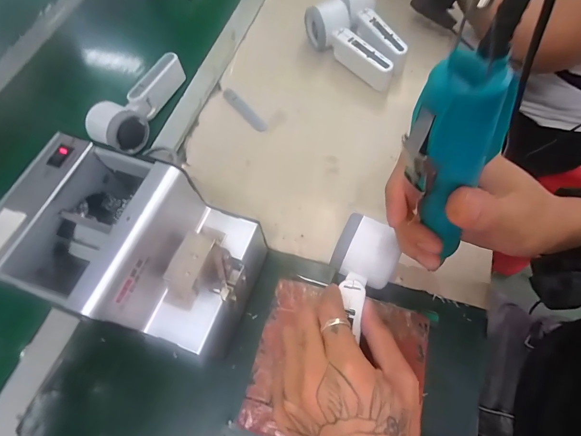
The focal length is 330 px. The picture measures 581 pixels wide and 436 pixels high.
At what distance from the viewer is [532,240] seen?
0.705 feet

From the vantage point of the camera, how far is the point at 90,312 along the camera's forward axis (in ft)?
0.73

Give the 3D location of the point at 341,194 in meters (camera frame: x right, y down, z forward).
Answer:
(0.063, -0.030, 0.404)

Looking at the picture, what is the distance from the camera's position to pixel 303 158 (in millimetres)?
429

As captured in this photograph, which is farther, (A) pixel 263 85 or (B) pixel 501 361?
(A) pixel 263 85

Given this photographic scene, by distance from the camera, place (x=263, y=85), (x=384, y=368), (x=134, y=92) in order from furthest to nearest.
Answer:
(x=263, y=85) > (x=134, y=92) > (x=384, y=368)

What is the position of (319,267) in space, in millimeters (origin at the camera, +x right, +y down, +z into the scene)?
(32, 54, 367)

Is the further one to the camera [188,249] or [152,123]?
[152,123]

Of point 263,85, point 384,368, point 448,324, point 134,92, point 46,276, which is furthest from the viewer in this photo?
point 263,85

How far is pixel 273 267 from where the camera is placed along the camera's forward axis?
1.206 ft

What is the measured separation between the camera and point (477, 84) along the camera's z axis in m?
0.14

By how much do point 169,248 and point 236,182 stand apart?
149 mm

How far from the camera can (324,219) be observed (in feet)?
1.28

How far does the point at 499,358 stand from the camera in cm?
40.7

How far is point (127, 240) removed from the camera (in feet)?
0.81

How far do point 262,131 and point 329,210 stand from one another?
15.3 centimetres

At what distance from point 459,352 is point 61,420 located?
388 millimetres

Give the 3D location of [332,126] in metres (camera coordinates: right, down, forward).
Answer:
(0.057, -0.123, 0.446)

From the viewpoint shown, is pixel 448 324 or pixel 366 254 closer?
pixel 366 254

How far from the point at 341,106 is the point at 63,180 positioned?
33.9 cm

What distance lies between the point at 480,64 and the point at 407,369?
198mm

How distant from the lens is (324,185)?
16.15 inches

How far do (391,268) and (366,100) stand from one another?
0.902 ft
